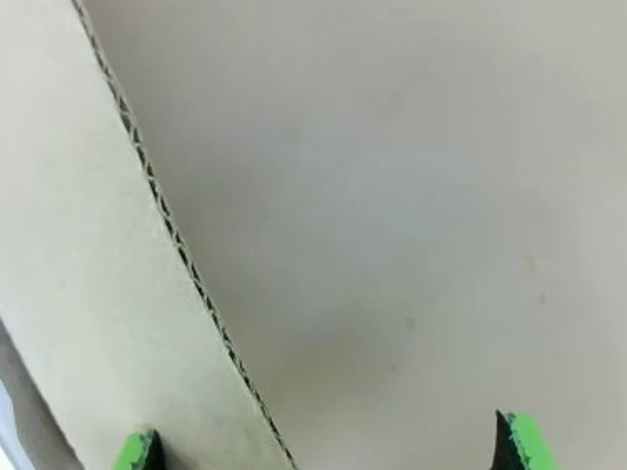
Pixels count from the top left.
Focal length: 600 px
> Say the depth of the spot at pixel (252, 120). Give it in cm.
Around 30.5 cm
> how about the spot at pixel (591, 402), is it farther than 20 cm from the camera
Yes
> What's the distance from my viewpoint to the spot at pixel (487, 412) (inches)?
Around 13.0 in
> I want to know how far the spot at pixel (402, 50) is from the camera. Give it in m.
Around 0.318 m
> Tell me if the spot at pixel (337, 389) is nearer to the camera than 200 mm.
No
